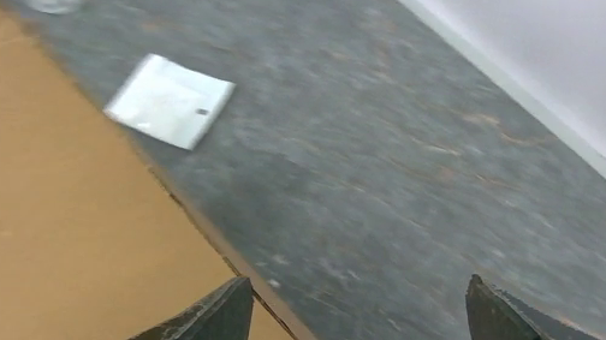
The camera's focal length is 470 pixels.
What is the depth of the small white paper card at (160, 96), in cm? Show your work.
Actual span ~ 11.0 cm
Endpoints: (125, 81), (213, 119)
Span in pixels = sqrt((213 - 125)**2 + (119 - 81)**2) = 96 px
Depth = focal length * actual span / span in pixels = 470 * 11.0 / 96 = 53.9 cm
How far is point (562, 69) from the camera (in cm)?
51.7
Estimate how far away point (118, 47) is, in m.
0.535
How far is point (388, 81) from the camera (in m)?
0.548
